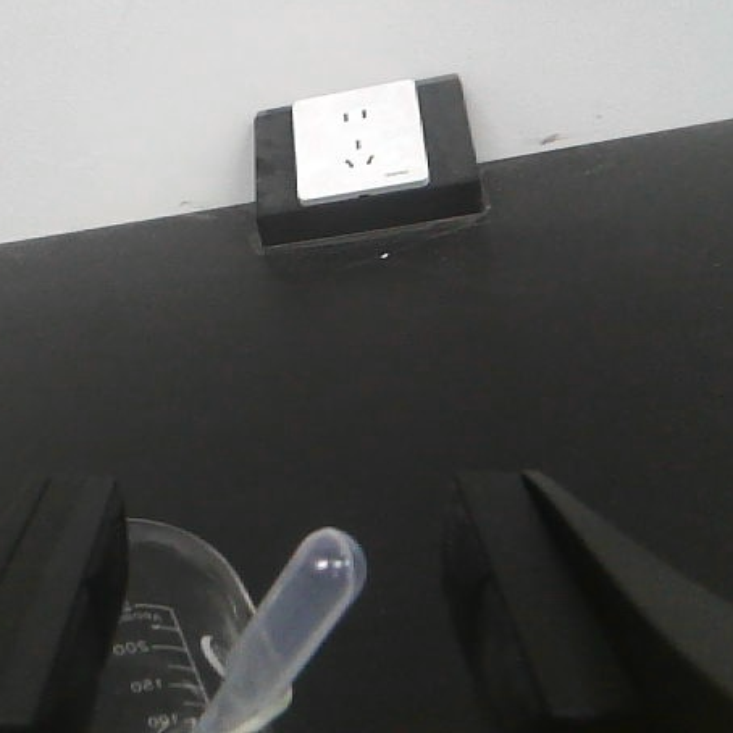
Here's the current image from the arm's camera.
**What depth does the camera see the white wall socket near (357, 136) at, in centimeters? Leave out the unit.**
54

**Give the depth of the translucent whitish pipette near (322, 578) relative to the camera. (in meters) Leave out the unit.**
0.13

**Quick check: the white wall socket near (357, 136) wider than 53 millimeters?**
yes

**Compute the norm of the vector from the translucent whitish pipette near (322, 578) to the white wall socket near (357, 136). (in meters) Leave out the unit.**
0.45

